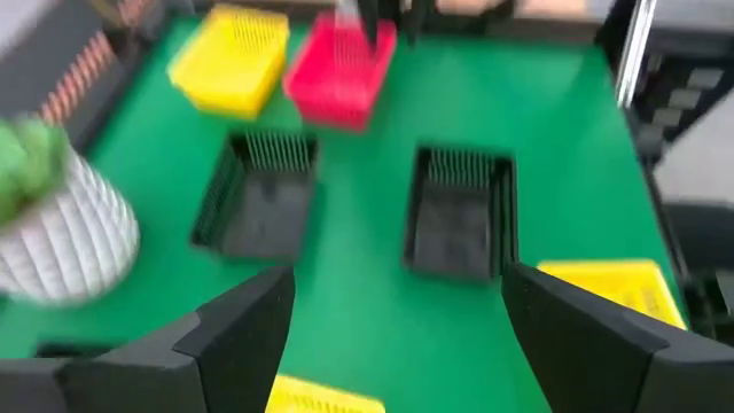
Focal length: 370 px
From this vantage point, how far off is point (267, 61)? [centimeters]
48.3cm

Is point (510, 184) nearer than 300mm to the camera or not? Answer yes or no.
no

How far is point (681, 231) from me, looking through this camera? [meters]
0.470m

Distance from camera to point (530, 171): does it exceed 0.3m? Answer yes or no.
yes

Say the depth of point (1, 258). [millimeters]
295mm

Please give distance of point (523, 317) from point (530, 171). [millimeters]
399mm

